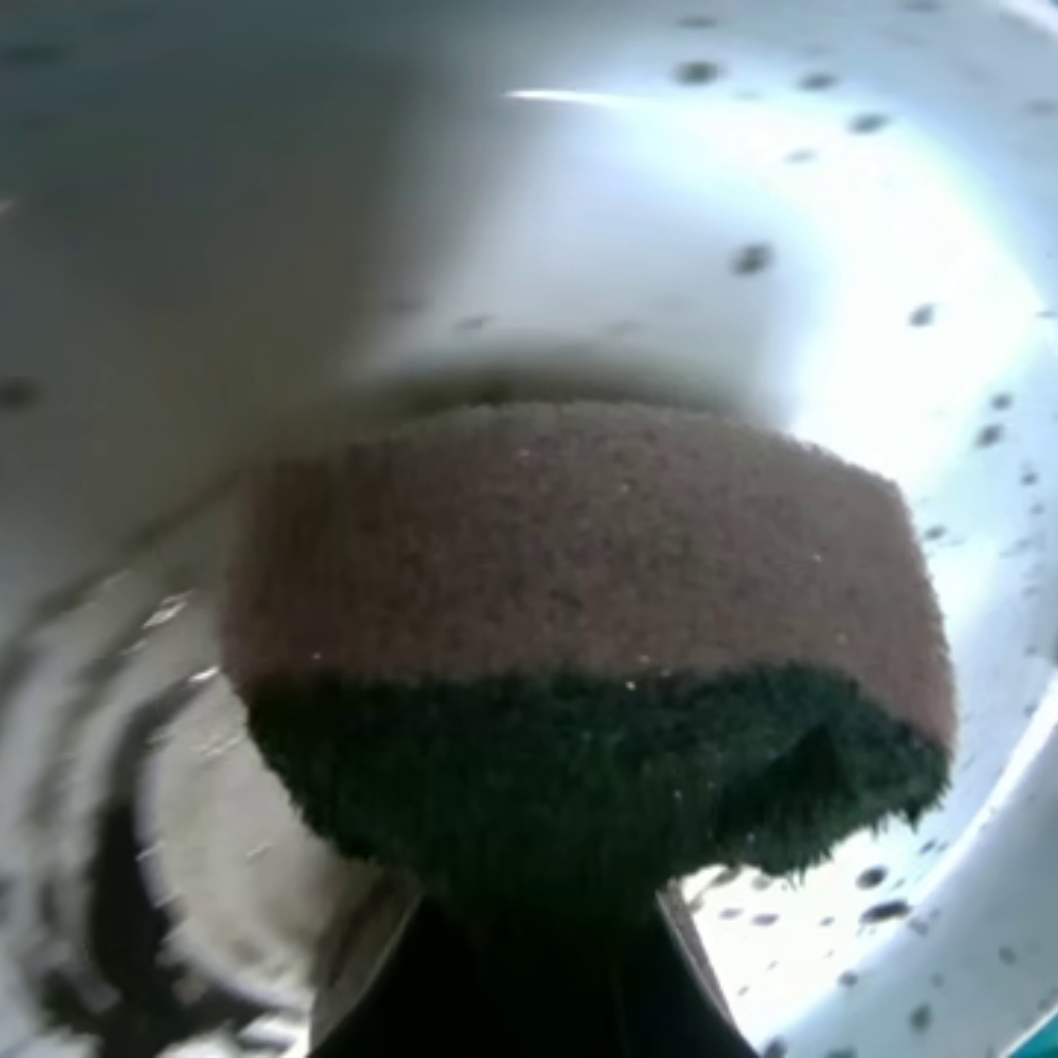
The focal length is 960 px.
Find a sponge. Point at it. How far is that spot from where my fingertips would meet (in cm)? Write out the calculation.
Where the fingertips would meet: pixel (521, 869), depth ≈ 9.5 cm
Sponge: pixel (583, 645), depth ≈ 6.4 cm
Ahead = object depth - fingertip depth = 6.4 - 9.5 = -3.1 cm
Right of the fingertips ≈ 0.4 cm
Down from the fingertips ≈ -2.6 cm
Straight-line distance = √(ahead² + right² + down²) = √((-3.1)² + 0.4² + (-2.6)²) = 4.1 cm
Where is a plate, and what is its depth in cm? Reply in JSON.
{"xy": [36, 254], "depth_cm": 7.2}
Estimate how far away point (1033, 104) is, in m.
0.081
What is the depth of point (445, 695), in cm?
6.3
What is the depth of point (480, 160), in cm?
7.8
